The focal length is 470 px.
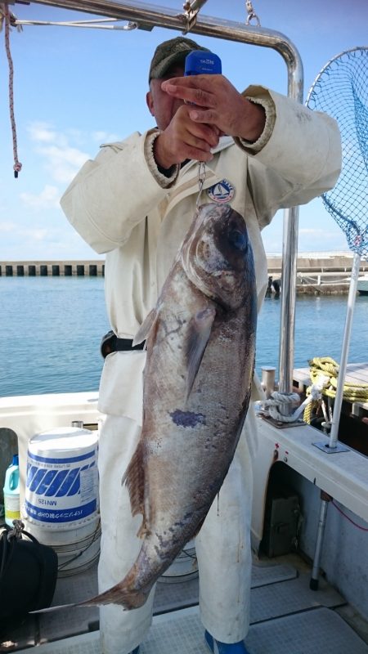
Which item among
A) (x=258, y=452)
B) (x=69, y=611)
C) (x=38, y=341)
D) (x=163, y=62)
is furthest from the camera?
(x=38, y=341)

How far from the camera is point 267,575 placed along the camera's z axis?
144 inches

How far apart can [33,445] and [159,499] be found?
215cm

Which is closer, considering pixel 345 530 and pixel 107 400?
pixel 107 400

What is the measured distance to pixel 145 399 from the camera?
1.87 m

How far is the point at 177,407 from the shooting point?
1.81 m

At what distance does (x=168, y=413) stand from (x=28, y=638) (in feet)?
7.47

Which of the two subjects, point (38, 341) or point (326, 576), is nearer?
point (326, 576)

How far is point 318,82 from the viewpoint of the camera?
3305 millimetres

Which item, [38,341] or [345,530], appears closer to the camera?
[345,530]

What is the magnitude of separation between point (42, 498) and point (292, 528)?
2.06m

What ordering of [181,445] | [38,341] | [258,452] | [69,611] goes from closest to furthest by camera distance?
[181,445] → [69,611] → [258,452] → [38,341]

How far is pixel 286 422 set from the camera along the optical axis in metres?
3.81

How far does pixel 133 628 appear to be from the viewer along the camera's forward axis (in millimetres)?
2580

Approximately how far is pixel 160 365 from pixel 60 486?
7.29 ft

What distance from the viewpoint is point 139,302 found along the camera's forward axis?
2490 millimetres

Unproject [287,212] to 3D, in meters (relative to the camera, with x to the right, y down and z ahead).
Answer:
(0.78, -0.86, 3.51)

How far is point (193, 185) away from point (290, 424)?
2294mm

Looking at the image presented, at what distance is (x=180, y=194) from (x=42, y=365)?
17.7 metres

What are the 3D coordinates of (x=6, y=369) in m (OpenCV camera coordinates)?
(-7.08, 1.68, 18.56)

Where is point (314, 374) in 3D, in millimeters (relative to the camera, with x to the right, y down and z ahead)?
(1244, 448, 4449)

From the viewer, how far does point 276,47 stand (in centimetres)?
321

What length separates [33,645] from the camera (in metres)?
2.94
